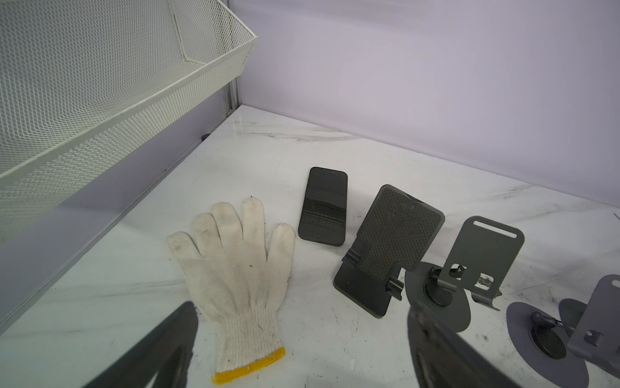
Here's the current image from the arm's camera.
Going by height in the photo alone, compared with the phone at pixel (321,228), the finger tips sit lower.
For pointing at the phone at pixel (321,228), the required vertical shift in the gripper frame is down.
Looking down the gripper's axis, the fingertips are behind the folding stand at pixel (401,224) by 13.6 cm.
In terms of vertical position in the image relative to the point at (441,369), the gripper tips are further up.
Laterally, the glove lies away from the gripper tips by 8.3 cm to the left.
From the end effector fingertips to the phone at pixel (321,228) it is 24.3 cm.
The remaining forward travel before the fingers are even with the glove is 13.0 cm.
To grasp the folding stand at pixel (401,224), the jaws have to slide right.
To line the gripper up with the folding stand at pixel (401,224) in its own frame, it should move 10.5 cm to the right and 5.0 cm down.
